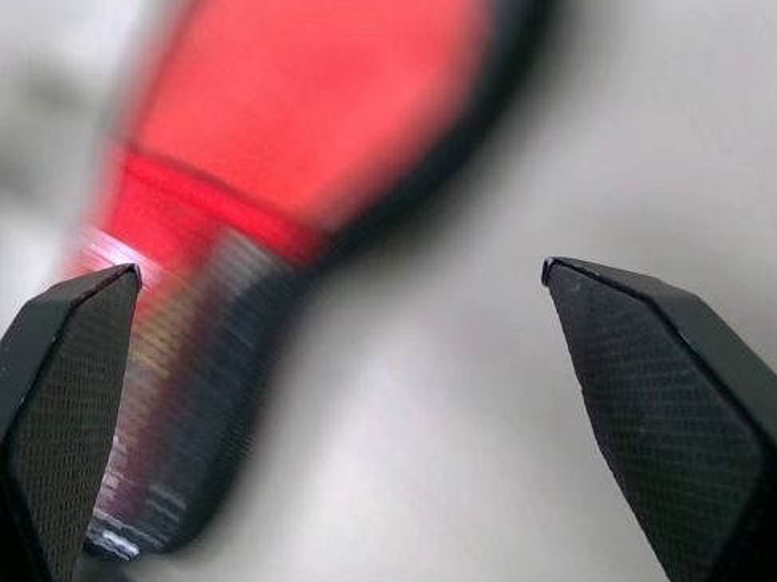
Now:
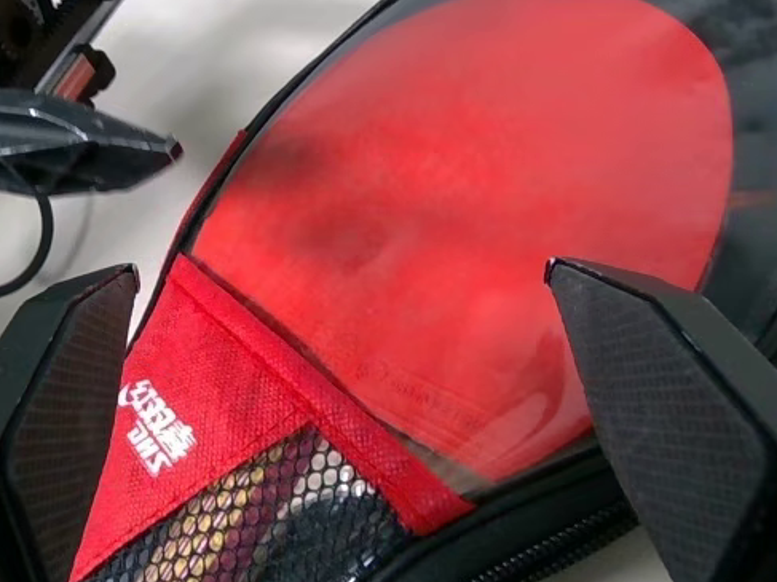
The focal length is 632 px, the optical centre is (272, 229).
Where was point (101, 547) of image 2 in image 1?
hidden
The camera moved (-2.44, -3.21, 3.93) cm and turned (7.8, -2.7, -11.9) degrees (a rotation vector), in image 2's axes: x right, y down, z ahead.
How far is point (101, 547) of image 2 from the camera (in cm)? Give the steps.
Same point in image 1: hidden, so can't triangulate
Depth ≈ 16.6 cm
